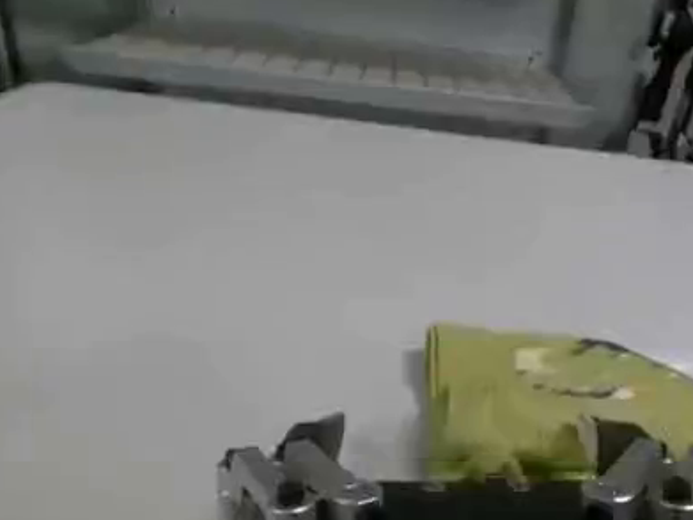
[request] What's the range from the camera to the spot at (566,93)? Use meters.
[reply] 1.119m.
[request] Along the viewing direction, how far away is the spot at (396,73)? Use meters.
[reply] 1.122m.
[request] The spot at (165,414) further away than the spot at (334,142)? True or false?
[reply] False.
